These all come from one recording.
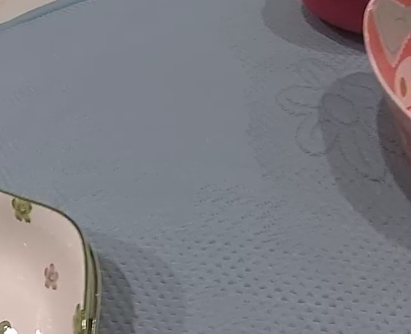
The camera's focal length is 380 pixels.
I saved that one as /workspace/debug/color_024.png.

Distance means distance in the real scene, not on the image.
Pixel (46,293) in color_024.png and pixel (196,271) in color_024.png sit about 8 cm from each other.
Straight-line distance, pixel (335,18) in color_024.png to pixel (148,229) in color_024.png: 22 cm.
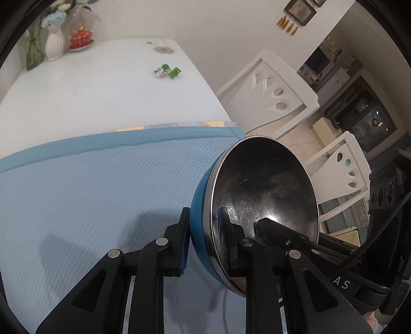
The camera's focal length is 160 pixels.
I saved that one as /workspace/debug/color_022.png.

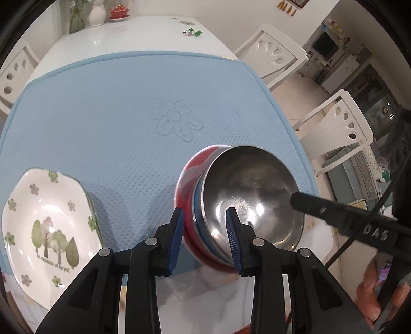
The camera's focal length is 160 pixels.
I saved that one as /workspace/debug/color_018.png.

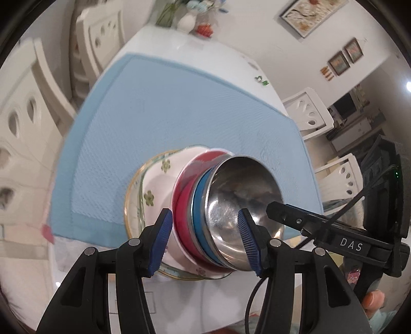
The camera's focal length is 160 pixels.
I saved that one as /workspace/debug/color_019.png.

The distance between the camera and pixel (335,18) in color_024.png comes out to 27 cm.
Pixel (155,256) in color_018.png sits 7 cm from the camera.
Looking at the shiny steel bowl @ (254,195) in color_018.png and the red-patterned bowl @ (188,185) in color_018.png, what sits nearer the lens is the red-patterned bowl.
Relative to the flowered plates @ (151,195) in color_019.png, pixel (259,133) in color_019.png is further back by 25 cm.
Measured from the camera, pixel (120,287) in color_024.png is 20 cm away.
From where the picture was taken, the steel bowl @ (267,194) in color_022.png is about 15 cm away.
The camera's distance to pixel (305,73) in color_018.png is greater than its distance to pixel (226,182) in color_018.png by 282 cm.
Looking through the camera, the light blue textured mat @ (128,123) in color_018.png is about 22 cm away.
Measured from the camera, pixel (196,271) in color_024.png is 20 cm away.
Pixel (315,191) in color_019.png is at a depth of 48 cm.
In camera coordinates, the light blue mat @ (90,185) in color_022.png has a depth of 19 cm.
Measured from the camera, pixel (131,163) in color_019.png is 23 cm away.
